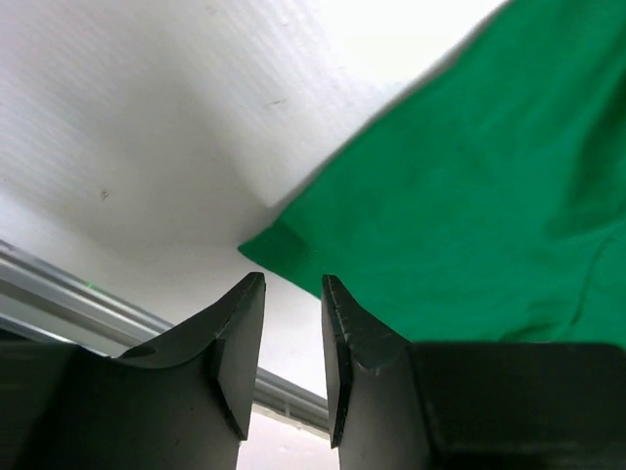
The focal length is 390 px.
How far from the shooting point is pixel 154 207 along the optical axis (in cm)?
14.6

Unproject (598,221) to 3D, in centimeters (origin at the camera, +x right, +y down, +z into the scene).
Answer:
(13.6, -0.8, 17.7)

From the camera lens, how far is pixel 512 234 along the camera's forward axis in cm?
17.7

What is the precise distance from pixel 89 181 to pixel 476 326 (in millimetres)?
209

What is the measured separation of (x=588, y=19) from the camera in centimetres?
11.9

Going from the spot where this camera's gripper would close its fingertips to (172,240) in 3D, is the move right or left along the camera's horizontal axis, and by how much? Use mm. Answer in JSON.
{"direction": "left", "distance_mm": 49}

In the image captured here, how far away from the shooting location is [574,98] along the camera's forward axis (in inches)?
5.36

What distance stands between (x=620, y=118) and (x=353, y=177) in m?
0.103

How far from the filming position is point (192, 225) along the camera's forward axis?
153 mm

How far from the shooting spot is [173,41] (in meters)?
0.110

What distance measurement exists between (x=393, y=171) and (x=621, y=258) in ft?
0.474

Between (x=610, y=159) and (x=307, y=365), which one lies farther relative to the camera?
(x=307, y=365)

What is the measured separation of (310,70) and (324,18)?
0.015 m

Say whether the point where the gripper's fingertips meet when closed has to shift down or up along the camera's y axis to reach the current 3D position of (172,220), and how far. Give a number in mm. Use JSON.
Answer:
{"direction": "up", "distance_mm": 24}

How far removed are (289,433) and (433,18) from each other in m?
0.269

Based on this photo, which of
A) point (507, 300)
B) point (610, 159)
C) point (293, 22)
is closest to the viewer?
point (293, 22)

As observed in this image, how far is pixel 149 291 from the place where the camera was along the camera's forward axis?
0.175 meters

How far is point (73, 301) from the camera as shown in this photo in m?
0.184

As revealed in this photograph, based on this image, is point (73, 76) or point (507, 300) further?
point (507, 300)

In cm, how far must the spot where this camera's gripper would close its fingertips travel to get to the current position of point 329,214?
3.2

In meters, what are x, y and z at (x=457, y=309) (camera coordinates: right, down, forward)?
(0.083, 0.039, 0.209)

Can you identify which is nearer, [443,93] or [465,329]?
[443,93]

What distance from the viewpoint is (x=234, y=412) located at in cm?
8.6

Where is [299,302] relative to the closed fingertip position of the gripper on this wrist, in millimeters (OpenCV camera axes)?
(2, 15, 42)

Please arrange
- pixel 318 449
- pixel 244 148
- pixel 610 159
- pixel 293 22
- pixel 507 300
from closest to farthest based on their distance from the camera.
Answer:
pixel 293 22 < pixel 244 148 < pixel 610 159 < pixel 507 300 < pixel 318 449

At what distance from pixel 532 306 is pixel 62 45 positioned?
0.243 meters

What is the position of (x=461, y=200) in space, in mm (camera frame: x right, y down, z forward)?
(65, -16, 161)
